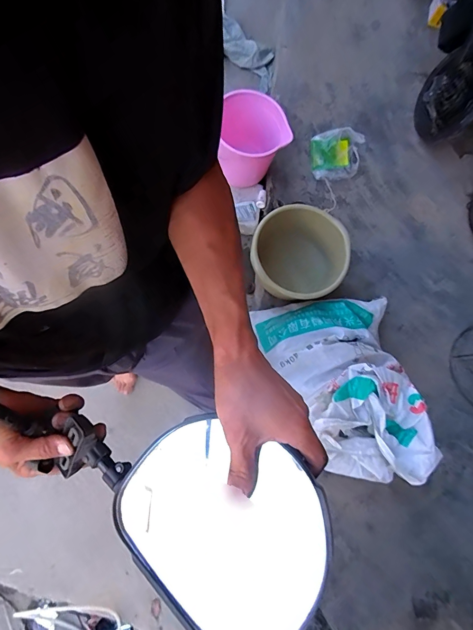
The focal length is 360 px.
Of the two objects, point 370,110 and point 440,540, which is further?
point 370,110

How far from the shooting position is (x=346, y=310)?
1249 mm

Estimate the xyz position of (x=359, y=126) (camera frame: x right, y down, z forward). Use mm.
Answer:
(531, -811, 1543)

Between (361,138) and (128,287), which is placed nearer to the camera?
(128,287)

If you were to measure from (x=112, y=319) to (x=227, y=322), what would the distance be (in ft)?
0.749

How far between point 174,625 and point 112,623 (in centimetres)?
27.0

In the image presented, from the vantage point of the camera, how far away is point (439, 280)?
4.710 feet

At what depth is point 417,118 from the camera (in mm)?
1554

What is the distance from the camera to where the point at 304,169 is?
148.4 centimetres

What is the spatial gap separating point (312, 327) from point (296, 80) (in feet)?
3.598

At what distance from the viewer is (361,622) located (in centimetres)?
115.8

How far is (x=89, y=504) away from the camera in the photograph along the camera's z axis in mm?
1335

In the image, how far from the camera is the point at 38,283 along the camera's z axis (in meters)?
0.314

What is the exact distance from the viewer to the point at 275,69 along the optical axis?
5.405 ft

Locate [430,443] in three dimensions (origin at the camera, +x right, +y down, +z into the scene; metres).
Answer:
(0.598, 0.395, 1.104)

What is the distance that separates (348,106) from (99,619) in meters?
2.199

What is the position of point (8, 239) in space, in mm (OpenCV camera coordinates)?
(-161, -53, 253)

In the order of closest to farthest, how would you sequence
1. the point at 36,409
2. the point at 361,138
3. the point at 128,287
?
the point at 36,409 → the point at 128,287 → the point at 361,138

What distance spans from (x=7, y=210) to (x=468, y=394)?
1.562m

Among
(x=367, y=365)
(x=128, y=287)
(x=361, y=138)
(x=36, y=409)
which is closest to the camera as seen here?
(x=36, y=409)

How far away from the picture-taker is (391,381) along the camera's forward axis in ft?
3.703

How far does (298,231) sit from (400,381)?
63.8 centimetres

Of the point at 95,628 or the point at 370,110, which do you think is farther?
the point at 370,110
